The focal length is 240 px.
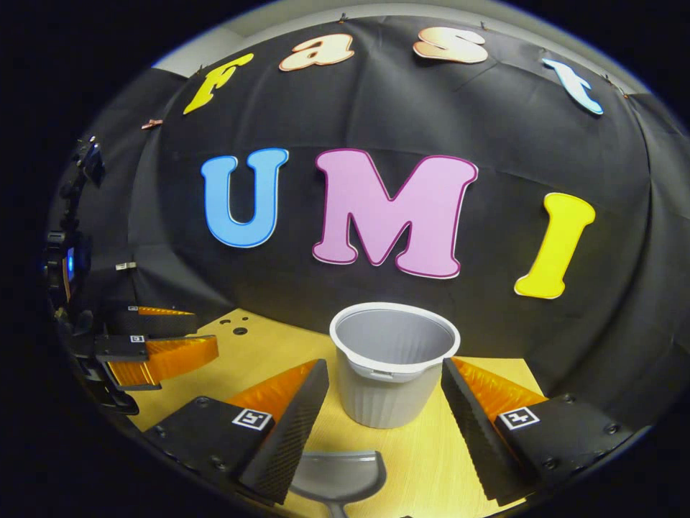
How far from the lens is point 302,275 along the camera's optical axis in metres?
0.629

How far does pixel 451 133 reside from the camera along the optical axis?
374 mm

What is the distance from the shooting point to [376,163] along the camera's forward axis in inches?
17.72

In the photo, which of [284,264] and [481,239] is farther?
[284,264]

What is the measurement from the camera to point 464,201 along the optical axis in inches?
16.73

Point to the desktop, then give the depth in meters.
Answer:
[274,352], 0.623 meters

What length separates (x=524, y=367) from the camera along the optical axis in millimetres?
485

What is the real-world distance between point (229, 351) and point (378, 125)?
2.598ft

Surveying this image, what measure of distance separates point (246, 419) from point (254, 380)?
0.545 m

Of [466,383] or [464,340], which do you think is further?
[464,340]

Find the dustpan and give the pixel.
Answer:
(338, 475)

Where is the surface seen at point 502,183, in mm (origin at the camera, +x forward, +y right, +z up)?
(382, 329, 191)

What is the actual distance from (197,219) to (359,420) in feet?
2.657

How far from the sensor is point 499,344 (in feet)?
1.725

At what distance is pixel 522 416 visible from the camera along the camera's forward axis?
5.0 cm

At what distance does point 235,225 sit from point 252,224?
6.8 cm

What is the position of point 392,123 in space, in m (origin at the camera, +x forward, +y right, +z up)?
(0.402, 0.086, 0.328)

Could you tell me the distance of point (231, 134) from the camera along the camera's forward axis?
0.524 m

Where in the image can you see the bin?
(392, 364)

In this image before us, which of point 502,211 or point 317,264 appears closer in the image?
point 502,211
